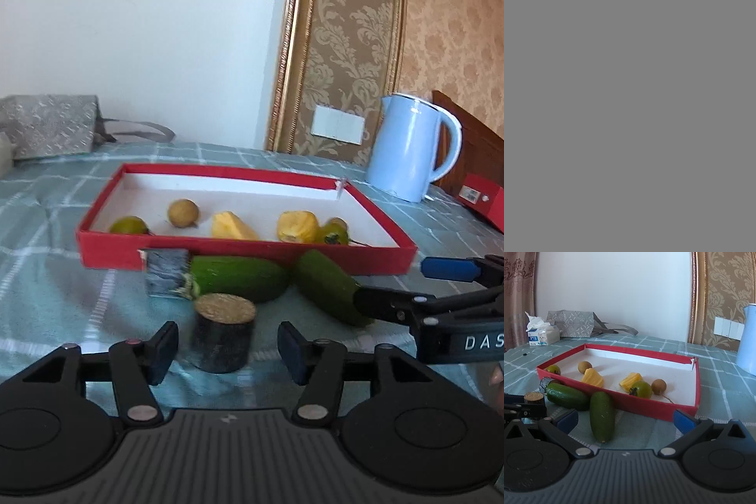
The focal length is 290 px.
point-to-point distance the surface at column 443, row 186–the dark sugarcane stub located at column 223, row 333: 106.6 centimetres
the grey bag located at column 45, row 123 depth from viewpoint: 40.4 centimetres
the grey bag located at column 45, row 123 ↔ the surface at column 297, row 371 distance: 57.9 centimetres
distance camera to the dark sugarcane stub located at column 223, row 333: 13.0 centimetres
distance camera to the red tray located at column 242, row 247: 21.4 centimetres
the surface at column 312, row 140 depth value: 78.5 centimetres
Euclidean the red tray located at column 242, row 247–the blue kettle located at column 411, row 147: 52.5 centimetres
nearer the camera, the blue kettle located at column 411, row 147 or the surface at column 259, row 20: the blue kettle located at column 411, row 147
